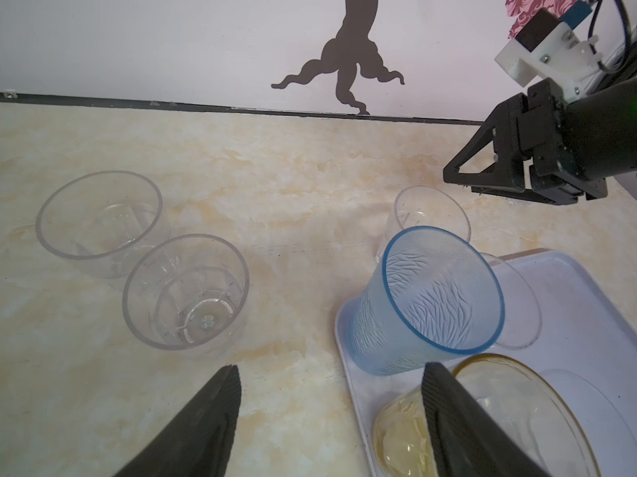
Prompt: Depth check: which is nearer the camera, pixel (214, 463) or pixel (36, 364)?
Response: Looks like pixel (214, 463).

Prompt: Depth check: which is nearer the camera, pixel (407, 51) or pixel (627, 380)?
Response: Looks like pixel (627, 380).

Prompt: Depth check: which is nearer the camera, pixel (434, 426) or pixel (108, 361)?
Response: Looks like pixel (434, 426).

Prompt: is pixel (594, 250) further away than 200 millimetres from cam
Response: yep

